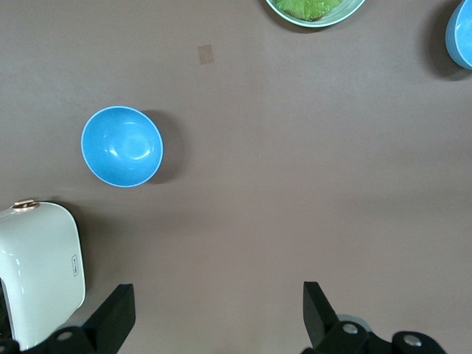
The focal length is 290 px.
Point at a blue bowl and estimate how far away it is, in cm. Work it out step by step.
Position in the image: (122, 141)
Edges: (122, 106), (122, 186)
Size in pixels = 186 - 106 = 80 px
Real size ≈ 13.4 cm
Distance = focal length × real size / size in pixels = 290 × 13.4 / 80 = 48.6 cm
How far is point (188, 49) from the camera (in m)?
0.489
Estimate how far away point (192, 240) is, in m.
0.567
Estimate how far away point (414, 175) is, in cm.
54.1
